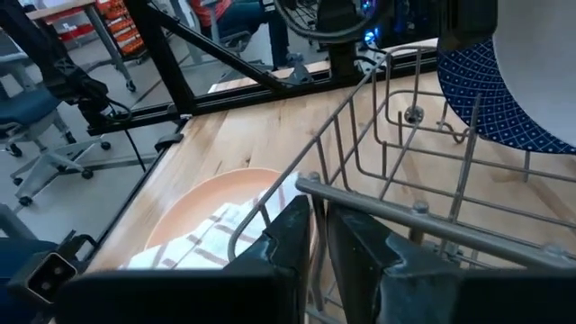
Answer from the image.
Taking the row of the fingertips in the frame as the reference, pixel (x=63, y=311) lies below it.
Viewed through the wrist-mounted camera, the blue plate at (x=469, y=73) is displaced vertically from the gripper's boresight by 3.9 centimeters up.
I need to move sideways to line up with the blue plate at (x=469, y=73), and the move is 13.4 centimeters to the right.
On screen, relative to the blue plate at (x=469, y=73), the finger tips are lower.
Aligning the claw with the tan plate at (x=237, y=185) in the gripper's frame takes 7.9 centimeters to the left and 11.7 centimeters down.
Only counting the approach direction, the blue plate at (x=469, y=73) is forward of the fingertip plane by 14.4 centimeters.
